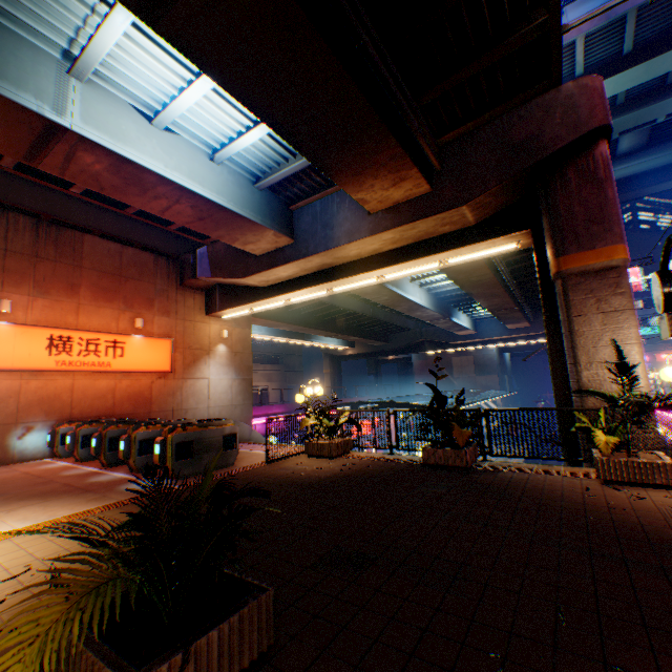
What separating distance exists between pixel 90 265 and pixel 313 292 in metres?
9.28

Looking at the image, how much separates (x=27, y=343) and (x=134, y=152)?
8413 millimetres

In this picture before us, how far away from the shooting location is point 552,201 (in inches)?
342

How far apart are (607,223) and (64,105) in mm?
12439

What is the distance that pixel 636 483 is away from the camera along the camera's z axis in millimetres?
5809

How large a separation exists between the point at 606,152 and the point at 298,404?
26.0m

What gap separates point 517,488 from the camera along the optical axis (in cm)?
600

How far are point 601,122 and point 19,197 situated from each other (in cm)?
1844

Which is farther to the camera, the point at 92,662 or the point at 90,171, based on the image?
the point at 90,171

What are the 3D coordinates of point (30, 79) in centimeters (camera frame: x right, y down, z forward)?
(-607, -511, 669)

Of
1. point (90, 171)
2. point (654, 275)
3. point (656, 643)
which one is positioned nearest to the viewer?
point (656, 643)

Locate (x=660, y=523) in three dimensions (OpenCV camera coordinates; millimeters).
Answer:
(4194, 2419, 4336)

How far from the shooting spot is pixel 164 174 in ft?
28.9

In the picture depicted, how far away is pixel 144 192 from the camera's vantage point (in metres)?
9.48

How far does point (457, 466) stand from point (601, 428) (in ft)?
9.33

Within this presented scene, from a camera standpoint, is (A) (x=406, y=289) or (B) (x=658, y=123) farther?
(B) (x=658, y=123)

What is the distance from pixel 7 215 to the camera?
12.0m

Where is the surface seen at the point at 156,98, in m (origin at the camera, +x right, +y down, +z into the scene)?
(-4.45, -5.91, 8.35)

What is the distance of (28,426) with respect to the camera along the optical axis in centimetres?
1172

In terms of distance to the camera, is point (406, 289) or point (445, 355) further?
point (445, 355)

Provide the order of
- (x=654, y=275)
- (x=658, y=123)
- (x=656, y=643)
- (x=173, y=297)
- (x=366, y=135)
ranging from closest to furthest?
(x=656, y=643)
(x=654, y=275)
(x=366, y=135)
(x=173, y=297)
(x=658, y=123)

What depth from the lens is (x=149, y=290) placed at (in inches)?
624

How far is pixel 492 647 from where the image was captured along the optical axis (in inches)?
96.6
